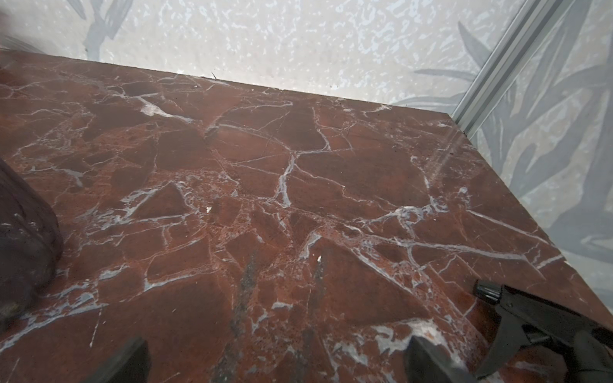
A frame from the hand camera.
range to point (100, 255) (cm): 17
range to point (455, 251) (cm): 25
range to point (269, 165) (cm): 28
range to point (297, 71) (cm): 42
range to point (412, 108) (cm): 45
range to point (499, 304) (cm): 21
